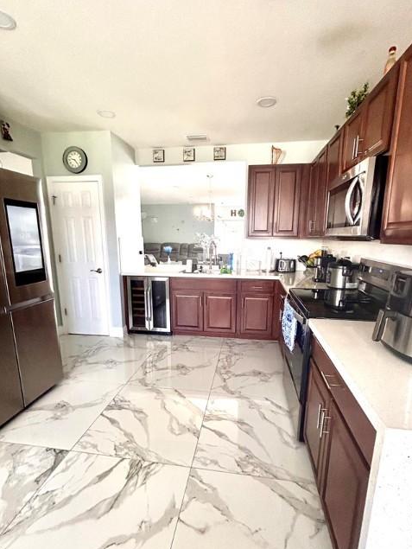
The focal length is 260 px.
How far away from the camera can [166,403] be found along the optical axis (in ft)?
7.12

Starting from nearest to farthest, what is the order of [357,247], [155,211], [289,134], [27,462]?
1. [27,462]
2. [357,247]
3. [289,134]
4. [155,211]

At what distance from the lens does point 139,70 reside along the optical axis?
6.93 ft

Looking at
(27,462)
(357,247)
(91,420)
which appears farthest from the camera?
(357,247)

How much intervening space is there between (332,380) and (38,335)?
2252 mm

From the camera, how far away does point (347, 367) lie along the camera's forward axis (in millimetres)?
966

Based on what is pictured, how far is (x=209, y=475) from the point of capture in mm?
1489

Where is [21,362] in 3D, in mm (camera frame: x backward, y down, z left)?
(-2016, 709, 1466)

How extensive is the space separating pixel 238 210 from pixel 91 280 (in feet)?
8.12

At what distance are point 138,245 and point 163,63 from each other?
255cm

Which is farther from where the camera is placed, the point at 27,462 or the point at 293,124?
the point at 293,124

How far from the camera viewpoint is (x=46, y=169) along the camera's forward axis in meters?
3.51

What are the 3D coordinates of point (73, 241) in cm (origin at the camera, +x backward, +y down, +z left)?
(-358, -43, 181)

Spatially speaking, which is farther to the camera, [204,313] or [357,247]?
[204,313]

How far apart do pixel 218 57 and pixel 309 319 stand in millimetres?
1936

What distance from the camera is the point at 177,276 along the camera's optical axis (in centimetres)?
360

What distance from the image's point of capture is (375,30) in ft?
5.57

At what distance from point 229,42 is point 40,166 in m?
2.85

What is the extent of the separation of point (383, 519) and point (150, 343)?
3.10m

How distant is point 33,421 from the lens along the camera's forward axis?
1.97m

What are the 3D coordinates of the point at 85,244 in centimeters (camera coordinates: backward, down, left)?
(-357, -39, 164)

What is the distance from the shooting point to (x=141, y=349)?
330 cm

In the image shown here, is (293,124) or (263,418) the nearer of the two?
(263,418)
